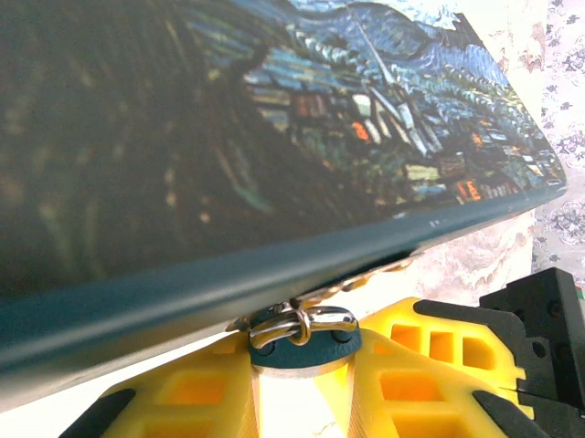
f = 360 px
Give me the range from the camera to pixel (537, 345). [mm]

Roughly 128 mm.

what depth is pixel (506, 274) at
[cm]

Roughly 45.9 cm.

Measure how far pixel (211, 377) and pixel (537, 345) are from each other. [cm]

Roughly 11.9 cm.

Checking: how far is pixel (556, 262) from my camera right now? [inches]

Roughly 22.1 in.

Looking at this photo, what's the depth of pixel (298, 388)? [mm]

Roughly 221 mm.

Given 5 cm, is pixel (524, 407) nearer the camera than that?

Nope.

